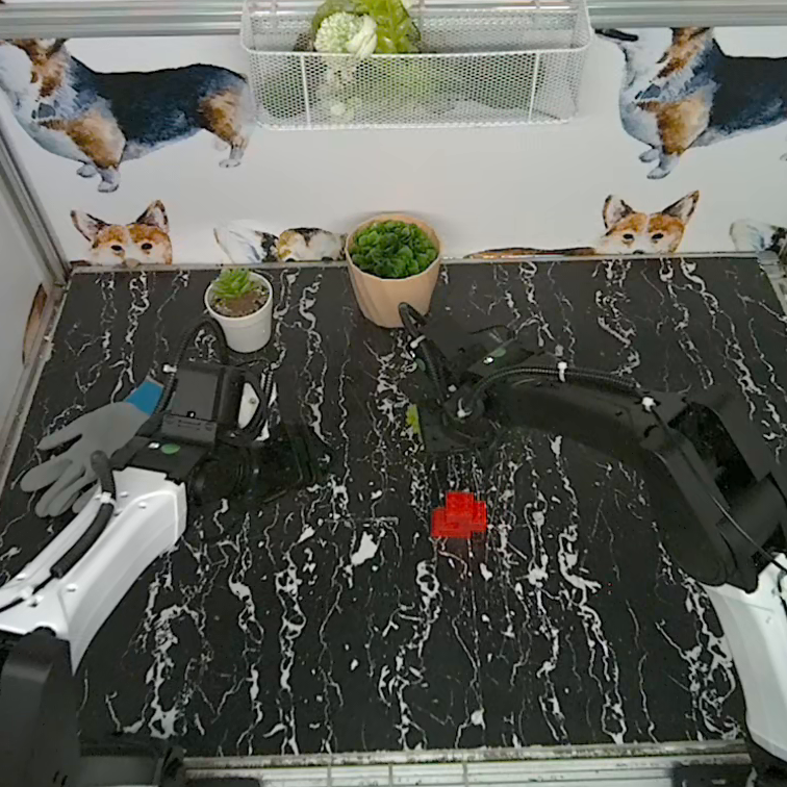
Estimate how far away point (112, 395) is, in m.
1.083
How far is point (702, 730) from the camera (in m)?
0.808
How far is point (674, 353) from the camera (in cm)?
113.3
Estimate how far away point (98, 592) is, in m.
0.506
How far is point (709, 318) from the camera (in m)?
1.173
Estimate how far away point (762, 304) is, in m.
1.189
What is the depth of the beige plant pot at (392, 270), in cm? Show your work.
Actual size ~ 13.1 cm
Endpoints: (345, 270), (439, 270)
Apparent size = 439 - 345 = 94 px
Focal length ~ 780 px
Depth = focal length * actual size / apparent size = 780 * 13.1 / 94 = 108.7 cm
